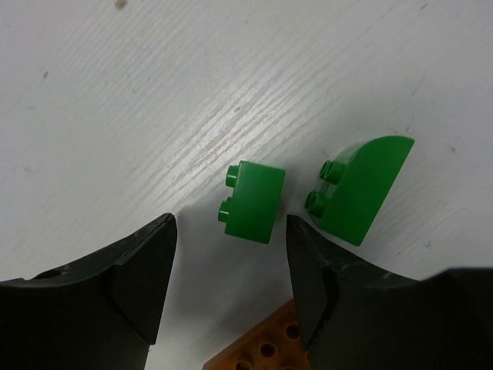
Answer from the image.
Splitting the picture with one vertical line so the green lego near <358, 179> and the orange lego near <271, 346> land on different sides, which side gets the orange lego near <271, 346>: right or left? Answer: left
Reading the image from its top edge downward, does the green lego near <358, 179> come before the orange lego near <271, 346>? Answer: yes
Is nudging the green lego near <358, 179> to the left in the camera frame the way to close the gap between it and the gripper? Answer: yes
